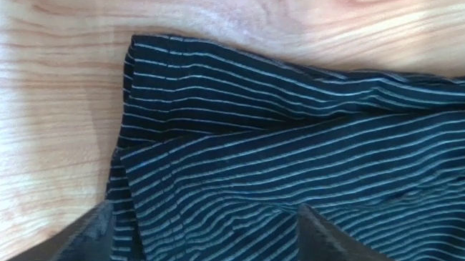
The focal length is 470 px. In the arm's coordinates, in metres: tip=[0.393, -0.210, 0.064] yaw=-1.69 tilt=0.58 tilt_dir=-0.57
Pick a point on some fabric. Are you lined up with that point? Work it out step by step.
Fabric: pixel (456, 169)
Going straight down, the gripper lands at: (177, 168)
Gap right in the picture ≈ 0.135 m
Gap up in the picture ≈ -0.013 m
Picture right, in the arm's axes = (cos(yaw), sin(yaw)) = (cos(-1.69), sin(-1.69)) = (-0.119, -0.993)
Picture up, in the arm's axes = (-sin(yaw), cos(yaw)) = (0.993, -0.119)
Move = gap right * picture right + gap up * picture up = 0.135 * (-0.119, -0.993) + (-0.013) * (0.993, -0.119) = (-0.029, -0.133) m
Goal = tip + move = (0.393, -0.210) + (-0.029, -0.133) = (0.364, -0.343) m
Length of the move = sqrt((-0.029)^2 + (-0.133)^2) = 0.136 m
Lined up (within 0.02 m)? 0.136 >= 0.02, so no
